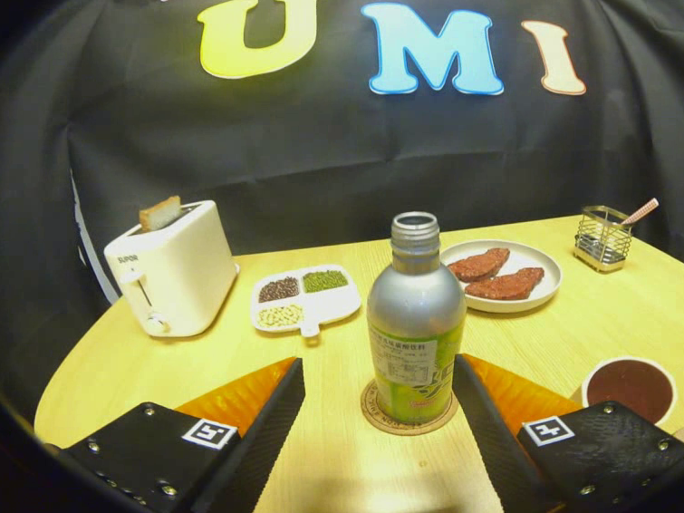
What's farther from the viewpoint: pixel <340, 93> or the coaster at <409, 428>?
pixel <340, 93>
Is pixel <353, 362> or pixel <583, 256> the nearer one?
pixel <353, 362>
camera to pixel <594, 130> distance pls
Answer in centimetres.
56 centimetres
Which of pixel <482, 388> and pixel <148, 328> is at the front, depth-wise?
pixel <482, 388>
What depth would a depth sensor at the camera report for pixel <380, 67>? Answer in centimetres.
50 centimetres
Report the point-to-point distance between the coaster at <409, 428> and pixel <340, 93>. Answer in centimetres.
63 centimetres
